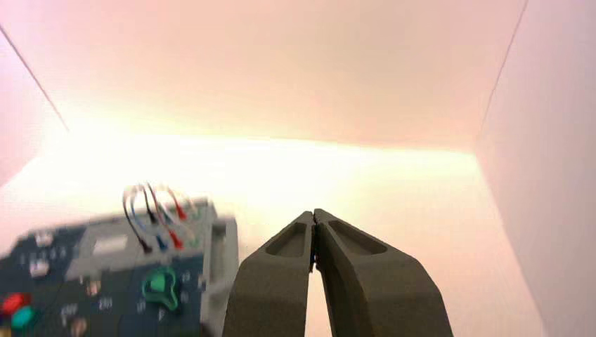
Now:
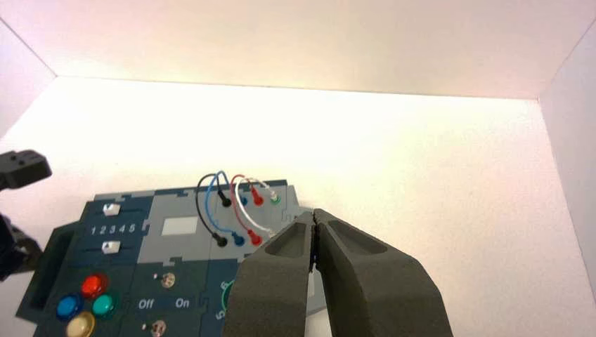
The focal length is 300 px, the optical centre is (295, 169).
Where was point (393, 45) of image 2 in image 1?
[357, 107]
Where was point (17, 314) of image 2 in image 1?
out of view
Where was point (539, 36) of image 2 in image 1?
[462, 101]
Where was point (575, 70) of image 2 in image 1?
[492, 124]
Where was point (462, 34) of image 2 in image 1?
[407, 99]
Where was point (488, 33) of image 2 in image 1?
[426, 98]
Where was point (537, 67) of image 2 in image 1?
[467, 124]
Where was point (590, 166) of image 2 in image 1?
[513, 190]
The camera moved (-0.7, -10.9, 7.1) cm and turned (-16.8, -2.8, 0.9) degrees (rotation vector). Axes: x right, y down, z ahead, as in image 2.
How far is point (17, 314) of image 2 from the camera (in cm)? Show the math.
Match in image 1: out of view, so can't triangulate
Depth by eye ≈ 36.3 cm
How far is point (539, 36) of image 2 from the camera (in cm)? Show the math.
Match in image 1: (462, 101)
Lens distortion: small
Without the rotation = (462, 101) rotated by (16.8, 2.8, -0.9) degrees = (503, -9)
Disparity in y = -9 − 36 = -45 px
Pixels from centre = -9 − 169 = -178 px
Depth = (focal length × move down − pixels from centre × move ahead) ÷ disparity = (300 × (-10.9) − (-178) × 7.1) ÷ (-45) = (-3270 − (-1263.8)) ÷ (-45) = -2006.2 ÷ (-45) = 44.6 cm
